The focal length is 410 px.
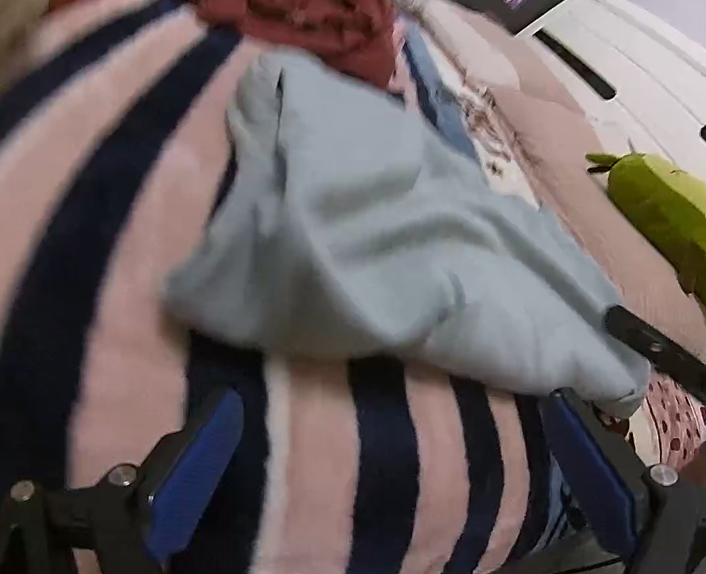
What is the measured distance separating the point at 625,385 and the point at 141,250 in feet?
1.07

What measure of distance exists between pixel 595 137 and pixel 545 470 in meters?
0.81

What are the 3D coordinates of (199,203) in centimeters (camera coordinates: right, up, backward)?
(-7.5, 3.9, -18.3)

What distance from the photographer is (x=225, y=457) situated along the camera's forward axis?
0.340 ft

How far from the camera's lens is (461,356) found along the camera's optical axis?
20.1 cm

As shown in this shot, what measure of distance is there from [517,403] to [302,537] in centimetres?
17.1

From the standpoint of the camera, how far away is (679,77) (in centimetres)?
73.2

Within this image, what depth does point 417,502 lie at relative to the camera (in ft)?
0.52

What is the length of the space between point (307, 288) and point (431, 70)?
2.358 ft

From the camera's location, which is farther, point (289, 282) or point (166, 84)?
point (166, 84)

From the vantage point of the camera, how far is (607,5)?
989mm

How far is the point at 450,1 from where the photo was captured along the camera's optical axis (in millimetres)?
1245

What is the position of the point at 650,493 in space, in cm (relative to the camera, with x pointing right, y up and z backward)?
(6.3, -4.6, -6.1)

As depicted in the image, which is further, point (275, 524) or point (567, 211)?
point (567, 211)

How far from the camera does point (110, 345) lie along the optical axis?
0.12 metres

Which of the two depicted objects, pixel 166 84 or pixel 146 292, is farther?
pixel 166 84

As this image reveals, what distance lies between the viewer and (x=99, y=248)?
0.14 m
